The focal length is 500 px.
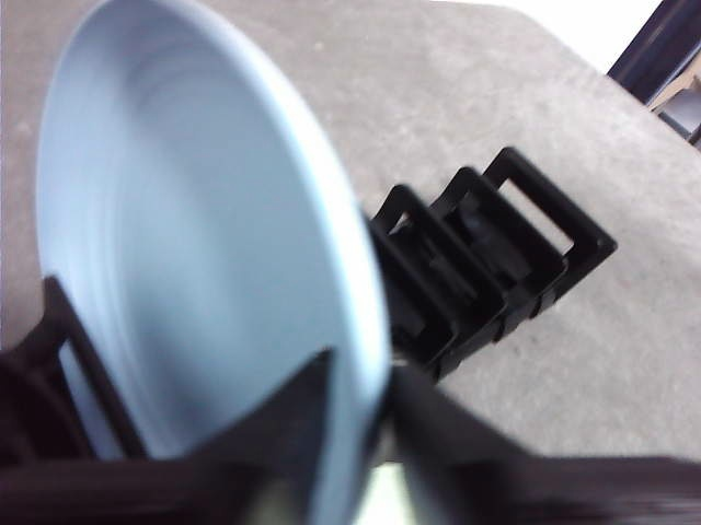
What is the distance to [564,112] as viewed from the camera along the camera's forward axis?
2.321 ft

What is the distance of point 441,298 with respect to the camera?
315mm

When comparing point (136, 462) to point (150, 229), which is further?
point (150, 229)

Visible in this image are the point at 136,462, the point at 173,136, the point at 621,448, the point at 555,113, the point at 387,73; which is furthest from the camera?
the point at 555,113

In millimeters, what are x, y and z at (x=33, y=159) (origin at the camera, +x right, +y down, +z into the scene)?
(-220, -71, 338)

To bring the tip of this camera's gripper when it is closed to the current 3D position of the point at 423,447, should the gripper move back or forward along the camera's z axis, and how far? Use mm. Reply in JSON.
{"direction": "back", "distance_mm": 30}

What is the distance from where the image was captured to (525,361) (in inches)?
14.70

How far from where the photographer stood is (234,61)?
0.512 ft

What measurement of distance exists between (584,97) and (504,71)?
0.146 metres

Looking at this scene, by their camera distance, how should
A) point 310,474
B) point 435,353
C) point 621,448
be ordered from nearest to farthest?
point 310,474 < point 435,353 < point 621,448

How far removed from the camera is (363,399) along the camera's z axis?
113 millimetres

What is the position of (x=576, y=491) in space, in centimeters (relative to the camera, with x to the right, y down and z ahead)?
(2.3, 2.4, 5.3)

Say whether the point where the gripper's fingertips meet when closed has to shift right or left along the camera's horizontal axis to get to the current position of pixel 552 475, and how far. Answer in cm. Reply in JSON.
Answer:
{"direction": "right", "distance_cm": 2.0}

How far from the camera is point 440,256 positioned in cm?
33.5

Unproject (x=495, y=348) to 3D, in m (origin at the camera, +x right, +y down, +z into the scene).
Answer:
(0.102, 0.064, 0.372)

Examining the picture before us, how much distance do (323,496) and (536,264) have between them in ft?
0.959

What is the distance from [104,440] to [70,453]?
14mm

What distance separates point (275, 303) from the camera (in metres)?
0.170

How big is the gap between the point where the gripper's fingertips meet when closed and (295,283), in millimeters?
50

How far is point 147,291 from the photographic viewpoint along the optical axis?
220mm

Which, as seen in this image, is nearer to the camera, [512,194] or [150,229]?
[150,229]

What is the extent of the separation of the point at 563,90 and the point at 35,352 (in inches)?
30.05

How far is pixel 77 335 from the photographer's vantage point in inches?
7.89

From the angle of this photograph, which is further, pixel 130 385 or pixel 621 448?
pixel 621 448

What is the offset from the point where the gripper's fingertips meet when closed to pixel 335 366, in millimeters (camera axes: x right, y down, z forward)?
(-7, -4, 1)

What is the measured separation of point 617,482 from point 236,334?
0.497 ft

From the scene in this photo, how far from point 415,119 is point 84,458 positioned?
1.475 ft
